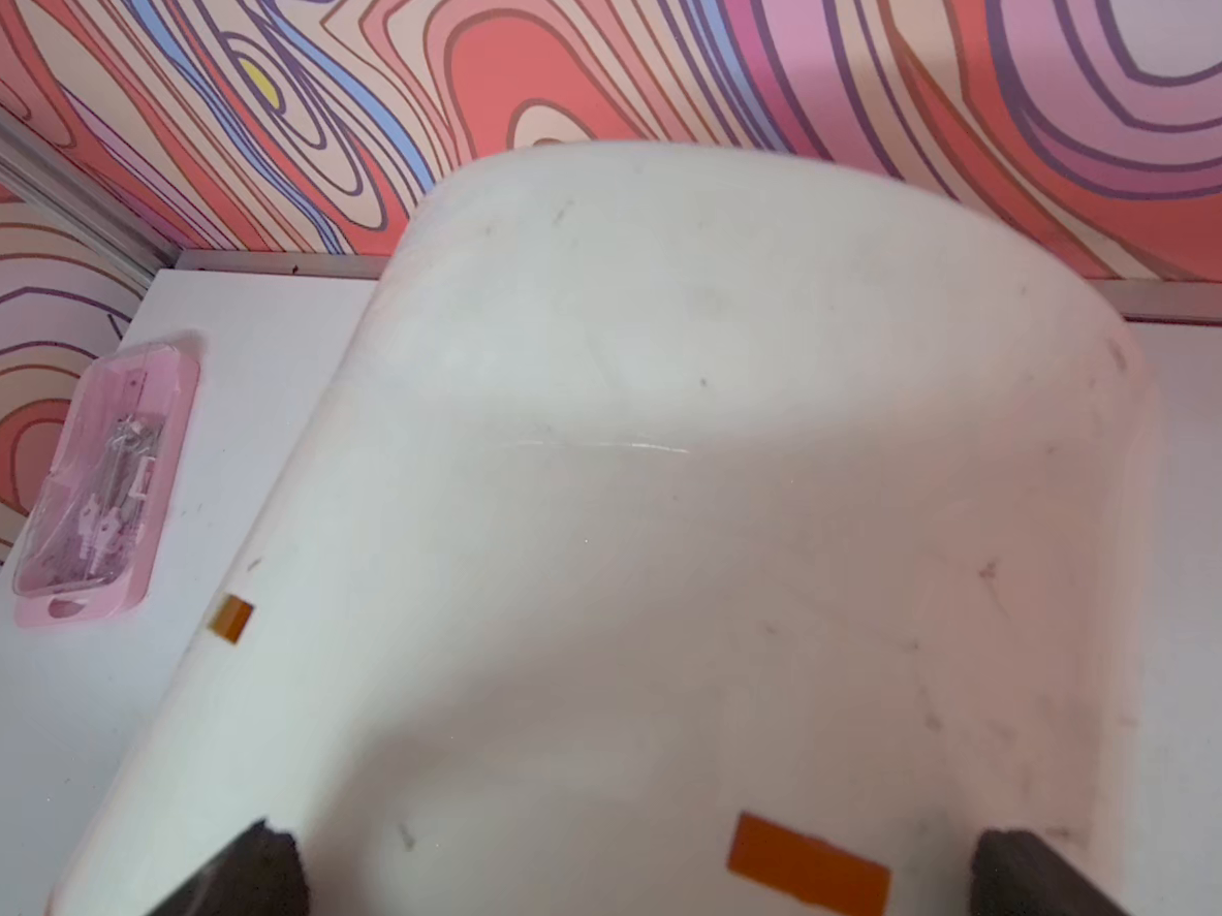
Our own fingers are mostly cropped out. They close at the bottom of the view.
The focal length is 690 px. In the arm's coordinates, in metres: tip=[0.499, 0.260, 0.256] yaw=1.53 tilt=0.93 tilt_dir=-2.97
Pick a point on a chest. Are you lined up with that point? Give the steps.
Chest: at (712, 503)
Spot straight below the gripper: (652, 873)
Error right in the image ≈ 0.010 m
Error up in the image ≈ 0.050 m
Image right, in the arm's axes = (cos(yaw), sin(yaw)) = (cos(1.53), sin(1.53)) = (0.041, 0.999)
Image up, in the arm's axes = (-sin(yaw), cos(yaw)) = (-0.999, 0.041)
Move = error right × image right + error up × image up = 0.010 × (0.041, 0.999) + 0.050 × (-0.999, 0.041) = (-0.050, 0.012) m
New position = tip + move = (0.499, 0.260) + (-0.050, 0.012) = (0.449, 0.272) m
Distance to move = √((-0.050)² + 0.012²) = 0.051 m
Lined up (within 0.02 m)? 0.051 ≥ 0.02, so no
